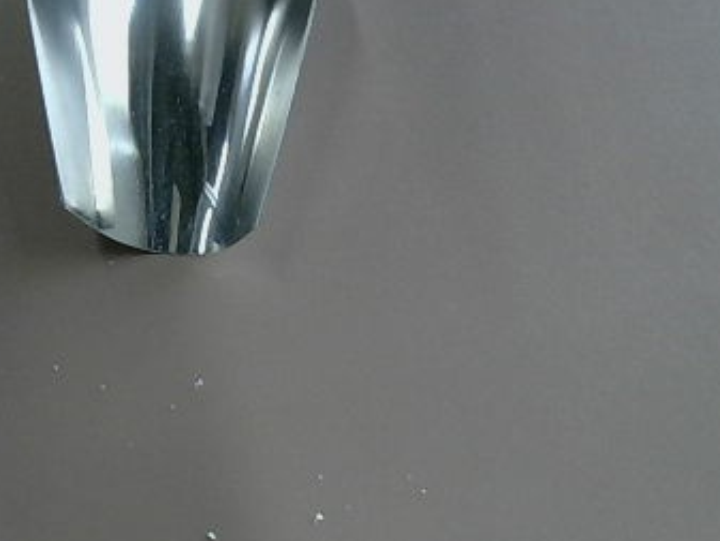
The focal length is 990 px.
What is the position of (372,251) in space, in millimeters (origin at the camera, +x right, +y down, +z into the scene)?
(4, -7, 346)

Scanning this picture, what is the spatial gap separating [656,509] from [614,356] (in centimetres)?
5.5

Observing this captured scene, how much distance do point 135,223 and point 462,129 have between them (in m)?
0.116

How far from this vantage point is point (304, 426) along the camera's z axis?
1.136ft

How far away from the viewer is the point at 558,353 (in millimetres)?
344

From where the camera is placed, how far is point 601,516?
0.343 metres

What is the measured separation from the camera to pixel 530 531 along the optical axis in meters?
0.344

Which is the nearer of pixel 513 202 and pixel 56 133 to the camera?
pixel 56 133

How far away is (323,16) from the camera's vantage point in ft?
1.141

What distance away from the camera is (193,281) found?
0.348 metres

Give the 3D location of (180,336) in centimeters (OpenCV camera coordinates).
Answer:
(-6.4, 2.4, 34.8)

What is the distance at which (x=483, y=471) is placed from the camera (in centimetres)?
34.4

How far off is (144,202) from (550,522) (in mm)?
178

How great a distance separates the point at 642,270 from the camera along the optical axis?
13.53 inches

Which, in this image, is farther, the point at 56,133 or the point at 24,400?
the point at 24,400

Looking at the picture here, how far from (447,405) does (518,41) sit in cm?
12.6

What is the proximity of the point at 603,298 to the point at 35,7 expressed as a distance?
0.211m

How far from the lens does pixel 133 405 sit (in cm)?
34.9

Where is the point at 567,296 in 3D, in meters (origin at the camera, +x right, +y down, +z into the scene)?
(0.070, 0.009, 0.344)

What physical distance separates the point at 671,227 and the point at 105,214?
0.191 m
